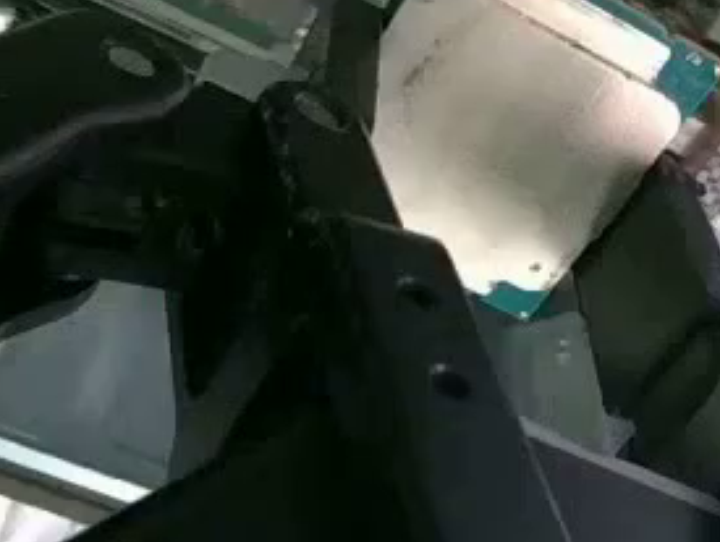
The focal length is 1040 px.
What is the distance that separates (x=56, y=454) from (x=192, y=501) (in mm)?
203

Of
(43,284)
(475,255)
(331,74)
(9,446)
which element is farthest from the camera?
(9,446)

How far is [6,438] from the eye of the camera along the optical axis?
26.1 cm

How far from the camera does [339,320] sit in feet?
0.281

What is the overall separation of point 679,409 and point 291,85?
6.0 centimetres

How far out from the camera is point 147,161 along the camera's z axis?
0.352ft

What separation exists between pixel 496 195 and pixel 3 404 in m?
0.175

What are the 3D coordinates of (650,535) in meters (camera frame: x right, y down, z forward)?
(0.025, 0.022, 0.088)

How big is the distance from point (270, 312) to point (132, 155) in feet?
0.074

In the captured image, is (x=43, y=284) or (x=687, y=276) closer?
(x=43, y=284)

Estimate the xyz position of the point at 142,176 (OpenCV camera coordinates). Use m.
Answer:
(-0.022, -0.010, 0.108)

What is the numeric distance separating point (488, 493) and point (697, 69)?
0.295ft

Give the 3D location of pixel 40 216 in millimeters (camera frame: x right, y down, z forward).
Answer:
(-31, -6, 103)

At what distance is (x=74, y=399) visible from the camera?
287 millimetres

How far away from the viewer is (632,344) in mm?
141

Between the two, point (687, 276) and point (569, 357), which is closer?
point (687, 276)

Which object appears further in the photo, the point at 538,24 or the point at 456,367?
the point at 538,24

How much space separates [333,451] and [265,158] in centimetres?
4.0

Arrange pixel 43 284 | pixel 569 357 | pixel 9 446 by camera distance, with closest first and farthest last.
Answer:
pixel 43 284 → pixel 9 446 → pixel 569 357

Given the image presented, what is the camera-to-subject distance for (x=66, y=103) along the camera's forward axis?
9.8cm

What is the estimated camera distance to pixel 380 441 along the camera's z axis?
7.5 centimetres

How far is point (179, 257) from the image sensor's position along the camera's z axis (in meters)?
0.113

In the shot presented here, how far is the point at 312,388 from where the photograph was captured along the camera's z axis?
0.089 metres
